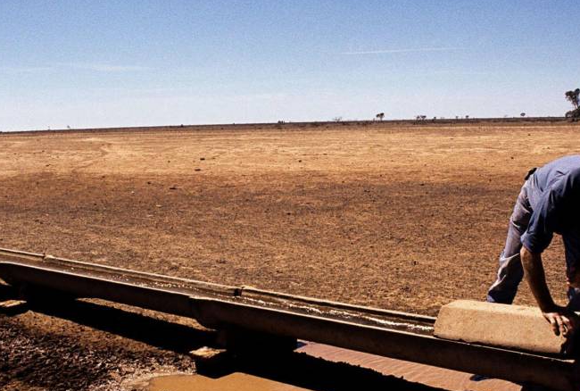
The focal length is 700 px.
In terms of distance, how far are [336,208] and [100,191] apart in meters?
7.31

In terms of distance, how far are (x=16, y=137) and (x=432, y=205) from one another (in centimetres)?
6623

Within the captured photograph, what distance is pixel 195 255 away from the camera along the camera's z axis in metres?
9.34

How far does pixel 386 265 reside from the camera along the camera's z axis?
8.54 meters

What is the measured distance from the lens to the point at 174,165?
2514 cm

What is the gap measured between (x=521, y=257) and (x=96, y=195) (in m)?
14.8

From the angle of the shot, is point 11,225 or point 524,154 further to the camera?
point 524,154

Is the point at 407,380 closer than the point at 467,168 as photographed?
Yes

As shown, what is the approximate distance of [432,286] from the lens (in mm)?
7432

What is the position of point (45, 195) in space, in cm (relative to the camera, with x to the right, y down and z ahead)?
(-615, 3, 1773)

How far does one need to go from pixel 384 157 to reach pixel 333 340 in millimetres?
21452

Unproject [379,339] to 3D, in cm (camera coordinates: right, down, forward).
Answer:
(58, 93, 447)

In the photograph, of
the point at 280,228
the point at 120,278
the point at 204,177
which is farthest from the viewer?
the point at 204,177

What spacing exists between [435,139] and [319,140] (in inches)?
283

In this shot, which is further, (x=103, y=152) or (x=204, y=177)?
(x=103, y=152)

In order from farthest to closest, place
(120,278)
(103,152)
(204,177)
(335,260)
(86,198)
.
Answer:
(103,152) → (204,177) → (86,198) → (335,260) → (120,278)

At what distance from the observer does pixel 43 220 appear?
1327 centimetres

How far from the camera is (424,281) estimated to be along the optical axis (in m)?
7.65

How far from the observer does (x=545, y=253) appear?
8928mm

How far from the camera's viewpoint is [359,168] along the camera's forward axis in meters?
22.4

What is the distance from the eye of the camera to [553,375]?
3.83 meters

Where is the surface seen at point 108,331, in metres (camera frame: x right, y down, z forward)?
(-1.67, 1.25, 6.37)

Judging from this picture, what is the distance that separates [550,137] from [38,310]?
31.8 m
